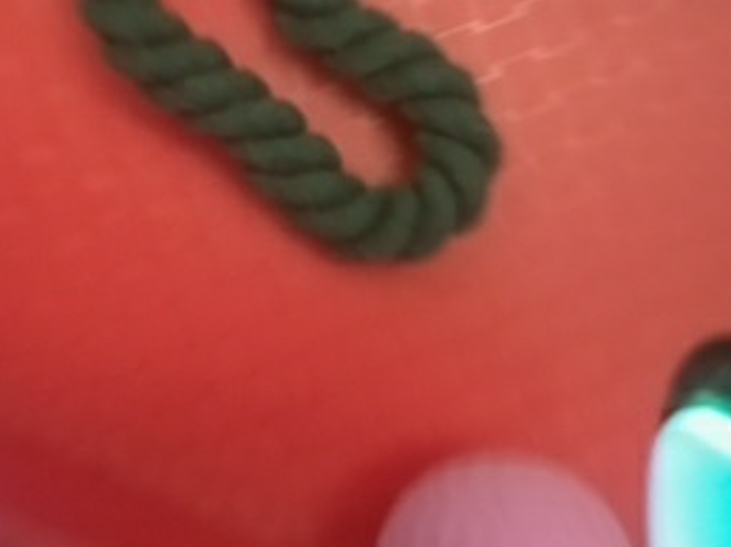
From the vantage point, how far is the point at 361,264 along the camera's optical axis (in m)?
0.16

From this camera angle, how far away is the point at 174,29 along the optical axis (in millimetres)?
148

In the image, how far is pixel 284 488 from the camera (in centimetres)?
16.5

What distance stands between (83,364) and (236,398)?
0.03m

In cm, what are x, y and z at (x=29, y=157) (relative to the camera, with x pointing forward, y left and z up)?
(15.4, 5.6, 1.9)

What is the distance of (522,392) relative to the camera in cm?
16.8

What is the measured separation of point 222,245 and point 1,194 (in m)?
0.04

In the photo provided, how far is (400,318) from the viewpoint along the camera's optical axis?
6.46 inches

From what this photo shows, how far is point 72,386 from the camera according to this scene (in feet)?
0.52

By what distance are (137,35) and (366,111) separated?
0.133ft

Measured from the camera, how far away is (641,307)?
6.64 inches

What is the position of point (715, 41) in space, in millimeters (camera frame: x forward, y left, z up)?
(166, -63, 41)

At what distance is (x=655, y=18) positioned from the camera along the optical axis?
164 mm

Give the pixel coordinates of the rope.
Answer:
(440, 126)
